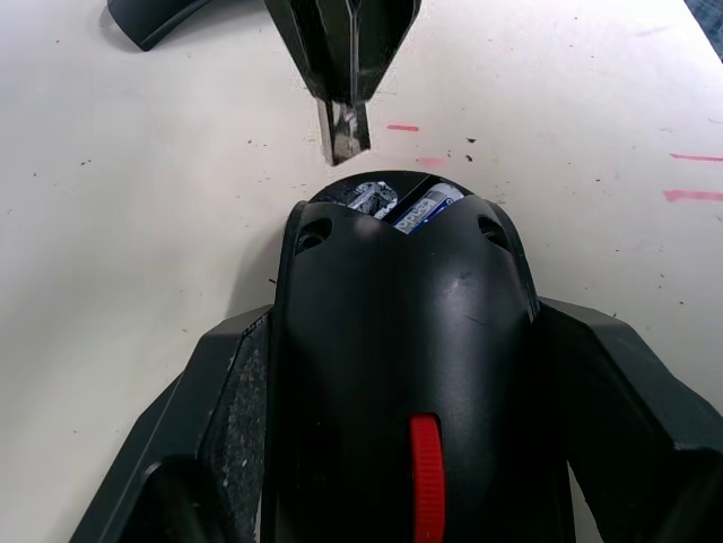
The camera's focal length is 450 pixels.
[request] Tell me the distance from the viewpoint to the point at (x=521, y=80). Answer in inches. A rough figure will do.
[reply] 7 in
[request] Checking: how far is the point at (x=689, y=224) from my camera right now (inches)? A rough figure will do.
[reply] 5 in
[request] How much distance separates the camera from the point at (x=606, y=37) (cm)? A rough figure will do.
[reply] 20 cm
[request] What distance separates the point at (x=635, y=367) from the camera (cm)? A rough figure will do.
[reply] 6 cm
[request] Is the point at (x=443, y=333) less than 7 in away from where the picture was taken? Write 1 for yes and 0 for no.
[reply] 1
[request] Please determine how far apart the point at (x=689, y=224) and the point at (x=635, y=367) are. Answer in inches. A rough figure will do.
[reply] 4 in
